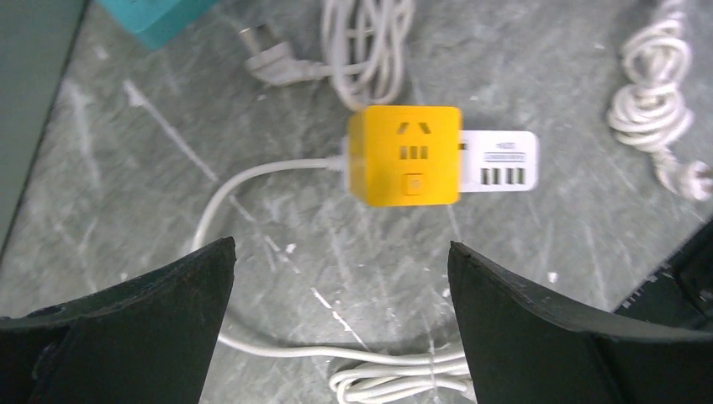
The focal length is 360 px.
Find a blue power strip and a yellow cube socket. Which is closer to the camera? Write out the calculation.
Blue power strip: at (152, 18), depth ≈ 24.0 cm
Yellow cube socket: at (404, 138), depth ≈ 21.3 cm
Depths: 21.3 < 24.0
Closer: yellow cube socket
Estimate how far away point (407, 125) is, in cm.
21.2
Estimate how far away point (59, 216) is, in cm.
26.6
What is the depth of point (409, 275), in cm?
31.5
